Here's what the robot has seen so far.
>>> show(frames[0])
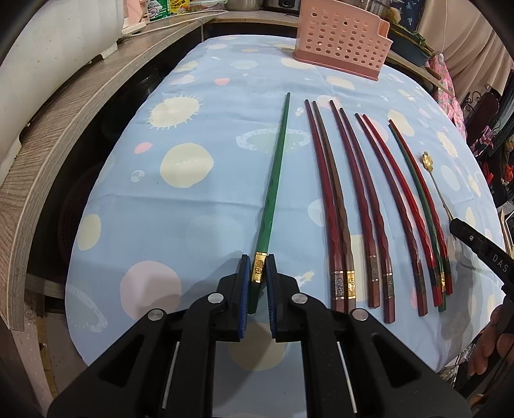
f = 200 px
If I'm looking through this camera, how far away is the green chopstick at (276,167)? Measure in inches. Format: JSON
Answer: {"answer_in": 6.4}
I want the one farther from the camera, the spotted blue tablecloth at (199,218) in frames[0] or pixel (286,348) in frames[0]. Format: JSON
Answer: {"answer": "spotted blue tablecloth at (199,218) in frames[0]"}
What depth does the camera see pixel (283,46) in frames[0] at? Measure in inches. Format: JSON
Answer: {"answer_in": 13.0}
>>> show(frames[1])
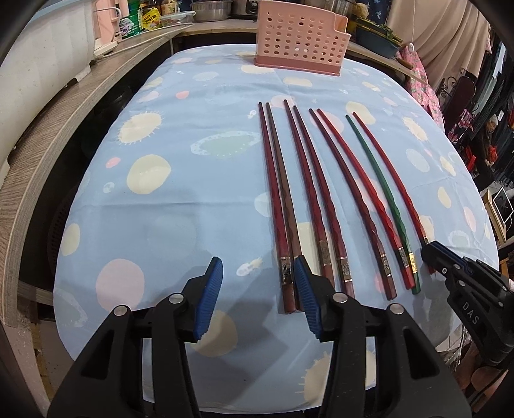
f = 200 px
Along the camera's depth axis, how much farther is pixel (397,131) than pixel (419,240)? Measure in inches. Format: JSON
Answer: {"answer_in": 3.6}
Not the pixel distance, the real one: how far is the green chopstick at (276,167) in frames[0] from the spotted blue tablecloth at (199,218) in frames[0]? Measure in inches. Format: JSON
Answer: {"answer_in": 3.0}
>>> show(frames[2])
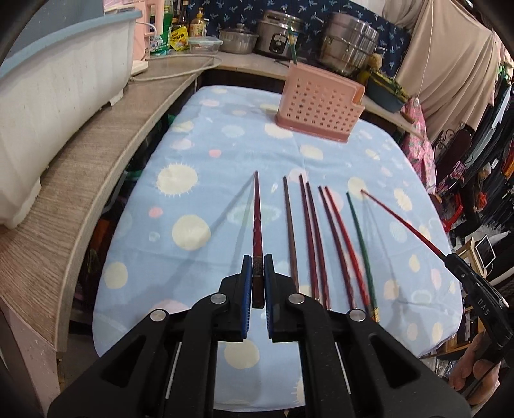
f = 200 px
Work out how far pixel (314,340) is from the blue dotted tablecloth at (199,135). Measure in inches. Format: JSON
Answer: {"answer_in": 14.1}
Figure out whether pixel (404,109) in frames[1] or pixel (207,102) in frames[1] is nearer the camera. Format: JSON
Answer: {"answer": "pixel (207,102) in frames[1]"}
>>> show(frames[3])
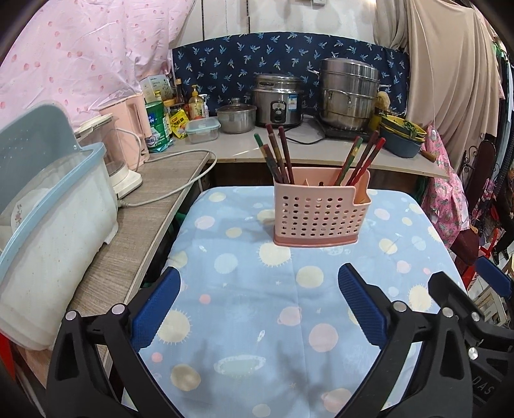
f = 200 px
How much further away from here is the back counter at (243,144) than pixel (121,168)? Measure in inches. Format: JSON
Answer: {"answer_in": 11.2}
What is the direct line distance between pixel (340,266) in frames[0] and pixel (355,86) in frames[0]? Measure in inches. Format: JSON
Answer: {"answer_in": 11.6}
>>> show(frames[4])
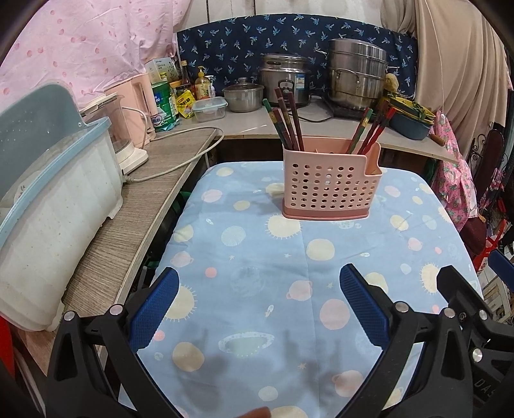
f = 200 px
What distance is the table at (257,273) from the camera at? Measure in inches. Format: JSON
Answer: {"answer_in": 11.9}
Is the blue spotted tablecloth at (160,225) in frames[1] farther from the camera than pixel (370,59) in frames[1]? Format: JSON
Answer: {"answer": false}
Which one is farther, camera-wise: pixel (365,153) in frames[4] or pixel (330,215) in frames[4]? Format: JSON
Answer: {"answer": "pixel (330,215) in frames[4]"}
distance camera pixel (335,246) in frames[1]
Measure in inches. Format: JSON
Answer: {"answer_in": 5.7}
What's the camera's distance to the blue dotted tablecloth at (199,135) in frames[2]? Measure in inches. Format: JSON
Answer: {"answer_in": 13.3}
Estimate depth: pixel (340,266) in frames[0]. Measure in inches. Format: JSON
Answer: {"answer_in": 4.9}
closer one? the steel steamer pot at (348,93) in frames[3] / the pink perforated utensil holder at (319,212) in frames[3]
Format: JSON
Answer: {"answer": "pink perforated utensil holder"}
